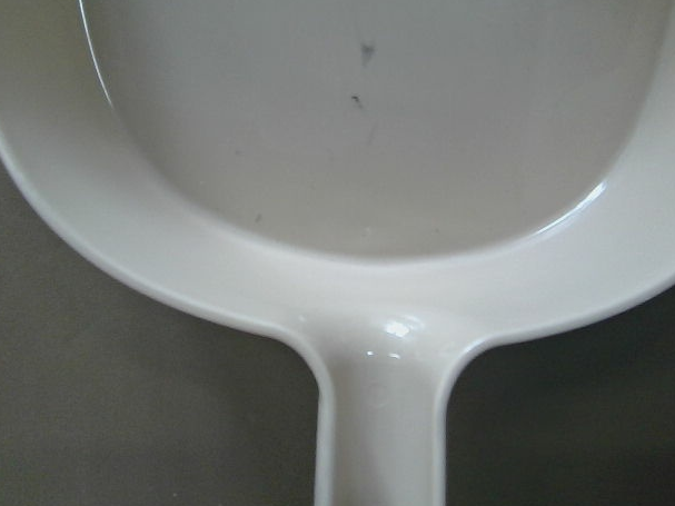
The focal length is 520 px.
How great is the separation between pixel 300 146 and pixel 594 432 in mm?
149

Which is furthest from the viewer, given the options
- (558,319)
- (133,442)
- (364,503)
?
(133,442)

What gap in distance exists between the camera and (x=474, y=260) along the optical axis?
0.18 metres

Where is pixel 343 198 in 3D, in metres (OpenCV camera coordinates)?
(0.002, -0.019, 0.180)

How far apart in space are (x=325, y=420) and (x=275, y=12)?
13.2 cm

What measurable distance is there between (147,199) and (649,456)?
202mm

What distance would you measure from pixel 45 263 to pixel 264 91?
0.10 m

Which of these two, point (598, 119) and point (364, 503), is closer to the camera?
point (364, 503)

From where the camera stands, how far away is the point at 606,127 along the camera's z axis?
0.18 m

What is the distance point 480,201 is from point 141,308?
0.408 feet

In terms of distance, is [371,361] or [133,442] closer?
[371,361]

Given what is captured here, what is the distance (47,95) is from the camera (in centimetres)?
15.6

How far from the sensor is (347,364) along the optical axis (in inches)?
5.35

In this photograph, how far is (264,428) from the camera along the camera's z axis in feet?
0.61

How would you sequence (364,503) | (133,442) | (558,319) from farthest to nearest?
(133,442), (558,319), (364,503)

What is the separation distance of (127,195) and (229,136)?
0.04 metres

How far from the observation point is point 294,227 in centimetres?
17.9

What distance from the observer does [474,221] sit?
0.18m

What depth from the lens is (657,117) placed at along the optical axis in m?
0.18

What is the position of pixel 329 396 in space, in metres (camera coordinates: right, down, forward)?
(-0.002, 0.037, 0.134)

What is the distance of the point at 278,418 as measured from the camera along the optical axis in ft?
0.61

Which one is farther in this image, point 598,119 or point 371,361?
point 598,119

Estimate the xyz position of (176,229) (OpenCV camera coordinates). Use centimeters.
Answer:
(-5.3, -0.8, 17.0)
